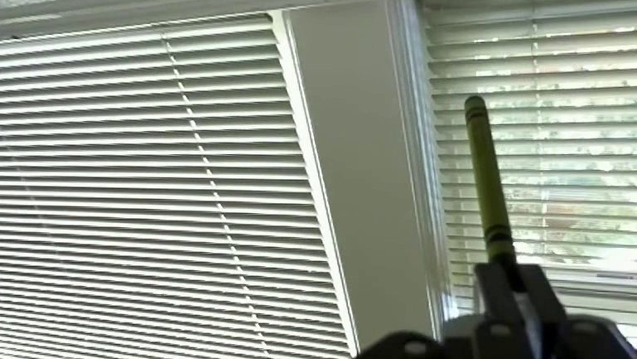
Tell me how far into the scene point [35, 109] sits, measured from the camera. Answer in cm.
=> About 102.2 cm.
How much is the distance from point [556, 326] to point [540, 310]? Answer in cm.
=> About 0.8 cm.
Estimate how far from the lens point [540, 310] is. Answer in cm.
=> About 13.0 cm.
